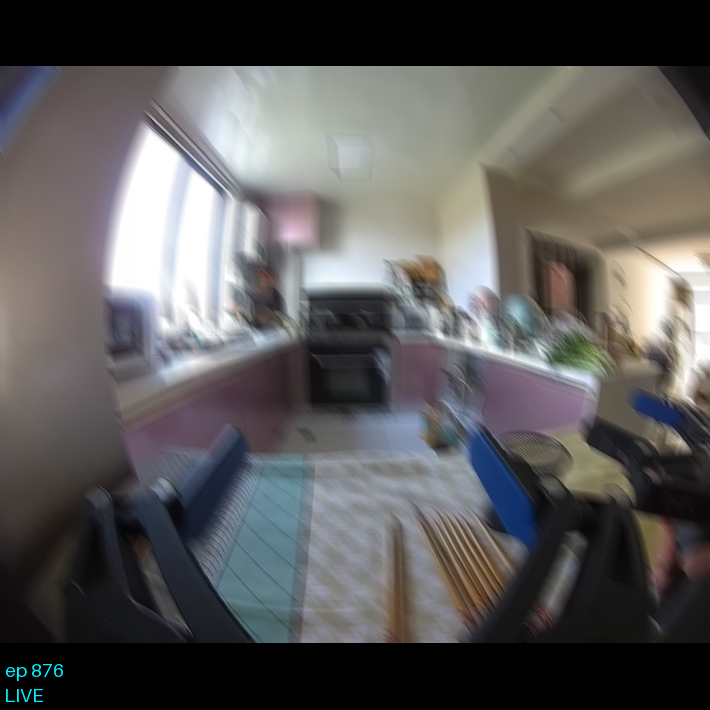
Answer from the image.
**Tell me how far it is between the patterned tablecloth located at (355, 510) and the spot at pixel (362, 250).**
Just about 2.93 m.

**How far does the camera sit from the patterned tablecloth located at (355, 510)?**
Maybe 0.30 m.

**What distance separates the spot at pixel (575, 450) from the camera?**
I'd estimate 0.36 m.

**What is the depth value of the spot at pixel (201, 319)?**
It's 1.60 m away.

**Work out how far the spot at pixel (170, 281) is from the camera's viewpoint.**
Its depth is about 1.44 m.

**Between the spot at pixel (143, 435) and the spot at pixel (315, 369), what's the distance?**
Looks like 2.04 m.

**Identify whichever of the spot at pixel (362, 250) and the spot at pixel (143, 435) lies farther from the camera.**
I think the spot at pixel (362, 250).

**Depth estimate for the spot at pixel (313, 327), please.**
The depth is 2.66 m.

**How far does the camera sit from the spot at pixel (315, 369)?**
I'd estimate 2.50 m.

